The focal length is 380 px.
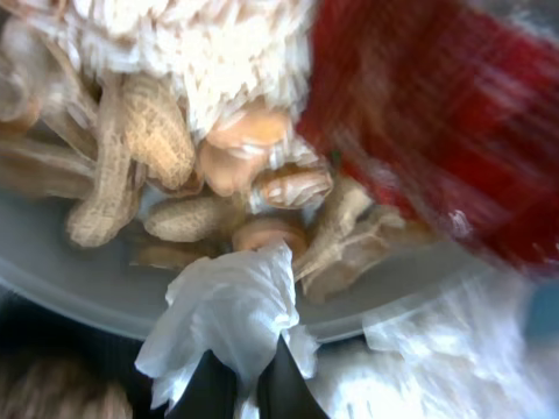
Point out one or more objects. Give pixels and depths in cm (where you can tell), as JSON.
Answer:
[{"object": "crumpled white napkin", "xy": [227, 305]}, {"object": "red wrapper", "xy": [460, 128], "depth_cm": 6.3}]

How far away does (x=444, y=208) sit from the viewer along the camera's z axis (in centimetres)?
7.1

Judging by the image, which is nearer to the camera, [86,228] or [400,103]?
[400,103]

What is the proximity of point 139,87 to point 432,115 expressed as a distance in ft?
0.181

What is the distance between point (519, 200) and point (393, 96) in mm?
27

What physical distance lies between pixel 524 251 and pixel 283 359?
47mm

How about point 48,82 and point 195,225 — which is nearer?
point 48,82

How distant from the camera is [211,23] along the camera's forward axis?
0.068 metres

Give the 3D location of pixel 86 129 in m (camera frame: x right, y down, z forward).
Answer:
(-0.043, -0.018, 0.081)

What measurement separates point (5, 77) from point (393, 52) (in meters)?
0.076

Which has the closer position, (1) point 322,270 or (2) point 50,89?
(2) point 50,89

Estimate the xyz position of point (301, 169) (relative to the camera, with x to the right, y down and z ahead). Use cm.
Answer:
(0.5, -1.0, 9.5)

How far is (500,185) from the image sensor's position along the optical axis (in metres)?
0.064

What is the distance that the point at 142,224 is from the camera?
101 mm

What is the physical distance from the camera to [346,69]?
7.2 cm

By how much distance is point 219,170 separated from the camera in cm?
8.9

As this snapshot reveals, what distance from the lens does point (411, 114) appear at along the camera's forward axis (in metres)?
0.067

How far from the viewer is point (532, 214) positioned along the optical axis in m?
0.064
